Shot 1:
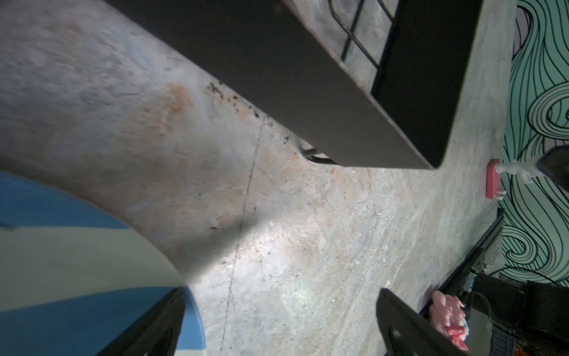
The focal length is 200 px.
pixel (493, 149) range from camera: 42 centimeters.
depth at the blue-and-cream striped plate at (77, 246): 8 centimeters.
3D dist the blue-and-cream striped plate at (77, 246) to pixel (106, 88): 6 centimeters.
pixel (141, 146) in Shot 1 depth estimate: 9 centimeters.
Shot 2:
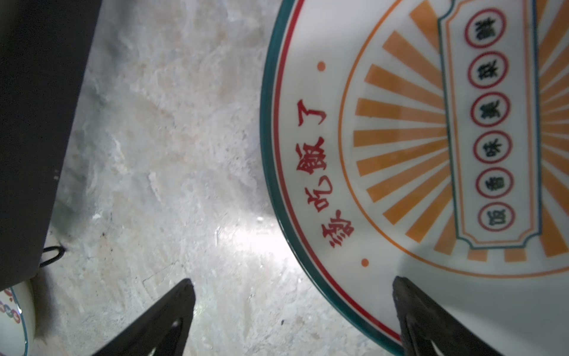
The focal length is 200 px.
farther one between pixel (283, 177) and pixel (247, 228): Pixel (247, 228).
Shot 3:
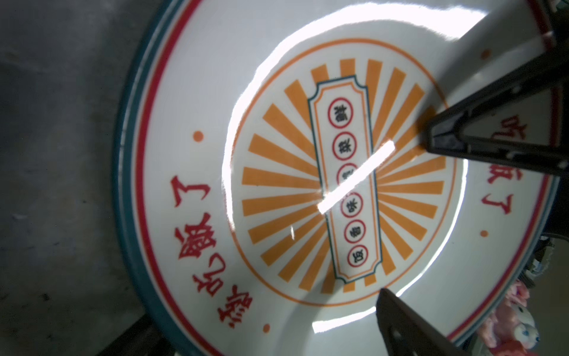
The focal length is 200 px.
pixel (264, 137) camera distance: 9 centimeters.
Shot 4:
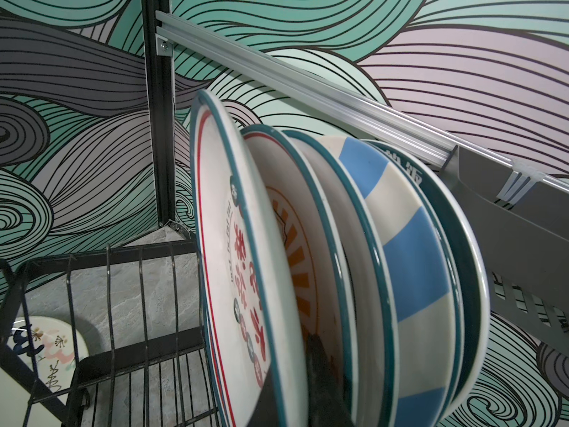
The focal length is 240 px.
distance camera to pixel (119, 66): 41 centimeters.
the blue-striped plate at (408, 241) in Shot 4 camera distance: 12 centimeters.
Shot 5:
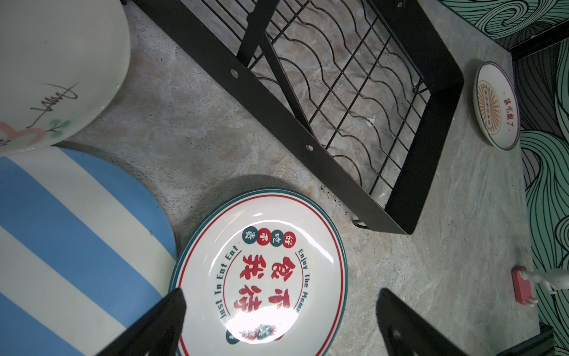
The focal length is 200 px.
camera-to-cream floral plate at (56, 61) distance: 17 centimeters.
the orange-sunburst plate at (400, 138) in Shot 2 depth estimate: 9 centimeters.
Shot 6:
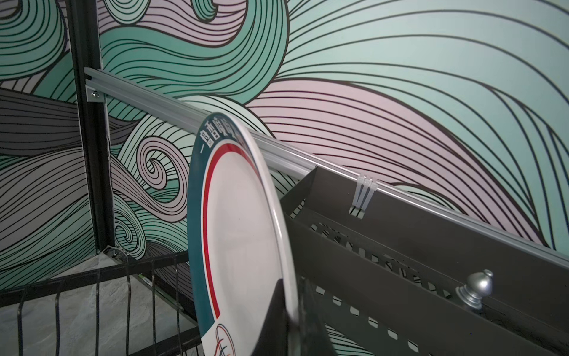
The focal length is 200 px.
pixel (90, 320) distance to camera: 37 centimeters.
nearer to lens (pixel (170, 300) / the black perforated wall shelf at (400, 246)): The black perforated wall shelf at (400, 246).
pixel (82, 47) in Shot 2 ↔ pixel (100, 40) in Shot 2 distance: 4 centimeters.
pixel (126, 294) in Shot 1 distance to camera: 9 centimeters.
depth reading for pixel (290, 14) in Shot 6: 25 centimeters.
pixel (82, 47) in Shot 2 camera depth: 11 centimeters.
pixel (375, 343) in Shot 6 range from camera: 14 centimeters.
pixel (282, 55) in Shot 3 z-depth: 8 centimeters.
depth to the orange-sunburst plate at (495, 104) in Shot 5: 49 centimeters.
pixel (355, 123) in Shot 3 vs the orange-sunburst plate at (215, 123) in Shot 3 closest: The orange-sunburst plate at (215, 123) in Shot 3.
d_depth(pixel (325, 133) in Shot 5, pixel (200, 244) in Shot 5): 8 centimeters.
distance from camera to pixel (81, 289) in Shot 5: 17 centimeters.
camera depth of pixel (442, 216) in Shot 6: 21 centimeters.
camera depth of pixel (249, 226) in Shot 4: 7 centimeters.
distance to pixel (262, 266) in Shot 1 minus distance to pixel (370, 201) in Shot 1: -6 centimeters.
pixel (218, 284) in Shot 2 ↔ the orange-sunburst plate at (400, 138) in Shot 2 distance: 15 centimeters.
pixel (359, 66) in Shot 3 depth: 10 centimeters.
